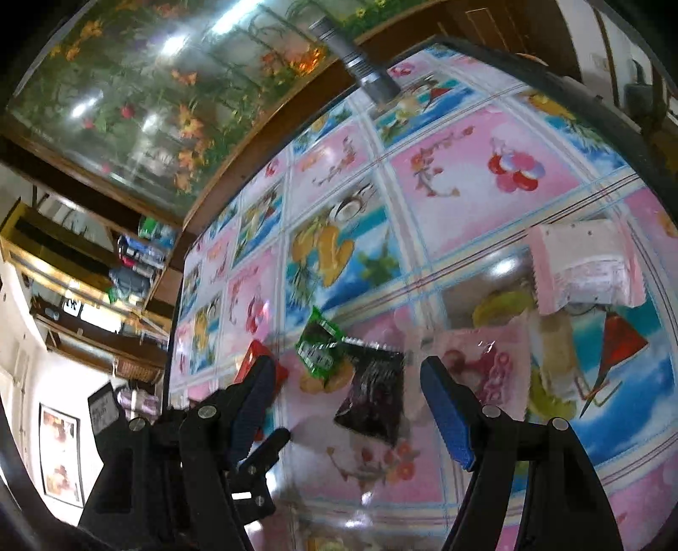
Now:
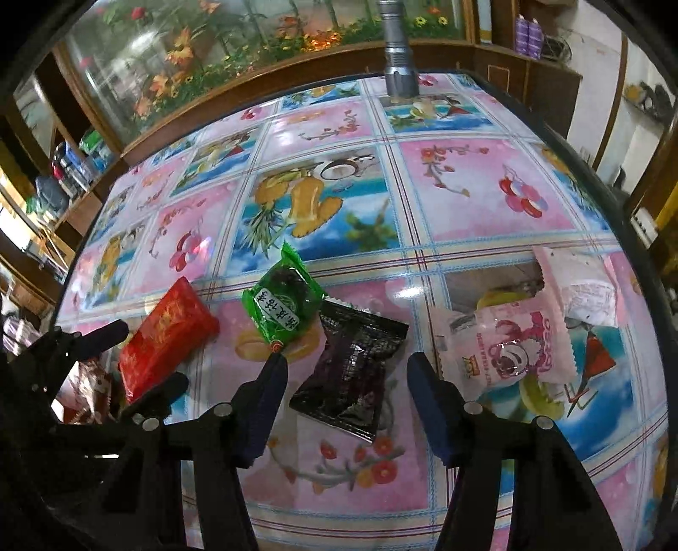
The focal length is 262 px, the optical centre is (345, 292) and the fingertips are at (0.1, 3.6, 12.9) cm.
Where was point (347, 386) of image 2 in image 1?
[366, 408]
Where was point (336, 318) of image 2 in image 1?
[355, 354]
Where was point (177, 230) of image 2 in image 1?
[244, 298]
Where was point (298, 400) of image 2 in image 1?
[339, 418]
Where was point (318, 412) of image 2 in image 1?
[357, 426]
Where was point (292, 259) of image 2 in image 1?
[317, 313]
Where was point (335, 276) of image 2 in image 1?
[357, 316]
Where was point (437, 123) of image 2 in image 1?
[421, 118]
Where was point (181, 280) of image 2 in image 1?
[253, 343]
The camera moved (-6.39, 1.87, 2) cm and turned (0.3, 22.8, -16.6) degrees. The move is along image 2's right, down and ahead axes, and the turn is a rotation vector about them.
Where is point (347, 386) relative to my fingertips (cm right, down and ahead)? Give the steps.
Same point in image 1: (366, 408)
Lens distortion: small
With the camera's turn undone = (366, 408) rotated by (-0.3, -22.8, 16.6) degrees = (222, 404)
Disparity in x = 222 - 347 = -125 px
Pixels from centre = 222 - 345 = -123 px
Depth = (focal length * move right - pixels from centre * move ahead) / disparity = (262 * (-6.39) - (-123) * 2) / (-125) = (-1674.18 - (-246)) / (-125) = -1428.18 / (-125) = 11.4 cm
Right of the camera: about 0.1 cm
Down from the camera: about 4.3 cm
Offset = (right, down, depth) - fingertips = (0.1, 4.3, 11.4) - (0.1, 3.6, 12.9) = (0.0, 0.7, -1.5) cm
If I closed now, would that point be between the fingertips? yes
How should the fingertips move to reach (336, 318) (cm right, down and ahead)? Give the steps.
Same point in image 1: (355, 354)
Lens distortion: small
With the camera's turn undone = (355, 354) rotated by (-0.3, -22.8, 16.6) degrees = (227, 345)
Disparity in x = 227 - 336 = -109 px
Pixels from centre = 227 - 345 = -118 px
Depth = (focal length * move right - pixels from centre * move ahead) / disparity = (262 * (-6.39) - (-118) * 2) / (-109) = (-1674.18 - (-236)) / (-109) = -1438.18 / (-109) = 13.2 cm
Right of the camera = (x - centre x) * depth / focal length = (336 - 345) * 13.2 / 262 = -0.5 cm
Down from the camera = (y - centre y) * depth / focal length = (318 - 292) * 13.2 / 262 = 1.3 cm
Offset = (right, down, depth) - fingertips = (-0.5, 1.3, 13.2) - (0.1, 3.6, 12.9) = (-0.6, -2.3, 0.3) cm
If I closed now, would that point be between the fingertips? no
